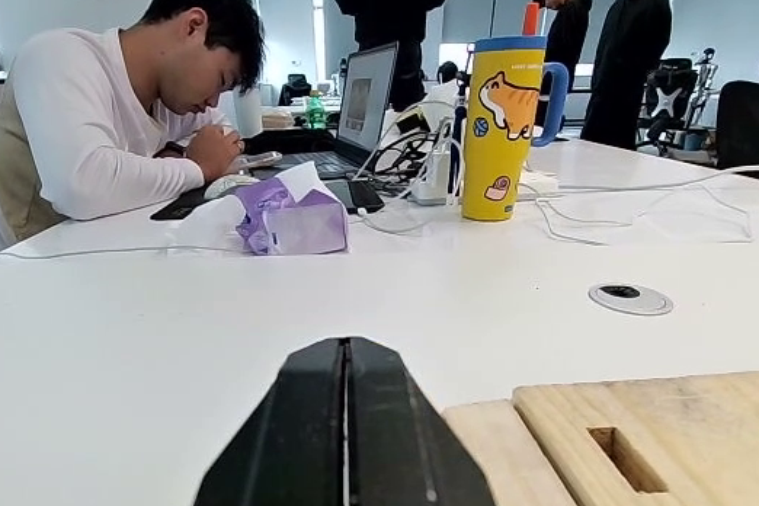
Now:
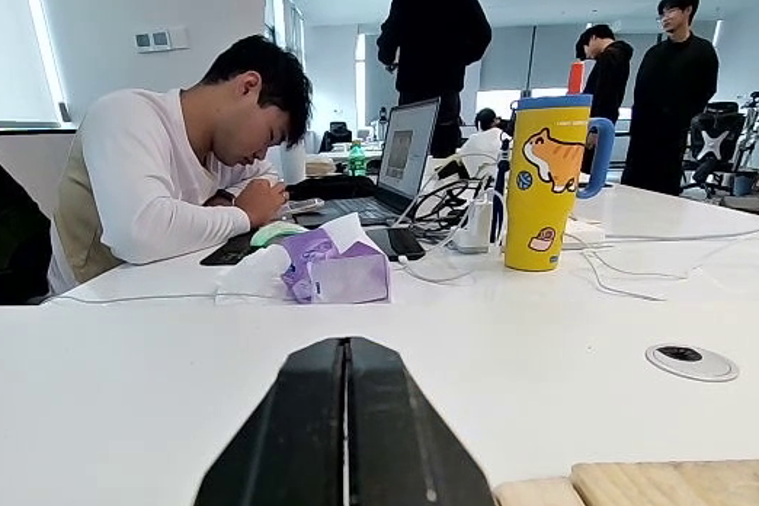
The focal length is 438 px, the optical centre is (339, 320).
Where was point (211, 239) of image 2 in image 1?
[162, 193]
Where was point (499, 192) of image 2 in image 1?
[456, 140]
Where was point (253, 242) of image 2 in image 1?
[207, 195]
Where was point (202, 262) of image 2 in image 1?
[153, 217]
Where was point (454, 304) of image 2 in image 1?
[411, 253]
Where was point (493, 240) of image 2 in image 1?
[451, 191]
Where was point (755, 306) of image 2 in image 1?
[692, 247]
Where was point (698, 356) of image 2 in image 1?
[636, 293]
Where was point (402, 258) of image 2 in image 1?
[361, 210]
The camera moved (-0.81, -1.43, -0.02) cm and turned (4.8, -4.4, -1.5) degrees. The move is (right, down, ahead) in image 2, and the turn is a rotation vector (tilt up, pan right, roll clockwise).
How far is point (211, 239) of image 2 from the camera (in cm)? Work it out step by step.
Match in image 1: (162, 193)
Lens distortion: small
Corrected for the turn = (162, 193) rotated by (-4.8, 4.4, 1.5) degrees = (206, 231)
Shift in y = 231 - 239 = -8 px, too small to triangulate
Depth by eye ≈ 79.1 cm
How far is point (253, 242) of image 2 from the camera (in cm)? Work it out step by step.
Match in image 1: (207, 195)
Lens distortion: small
Corrected for the turn = (207, 195) rotated by (-4.8, 4.4, 1.5) degrees = (248, 233)
Shift in y = 233 - 242 = -9 px, too small to triangulate
Depth by eye ≈ 78.6 cm
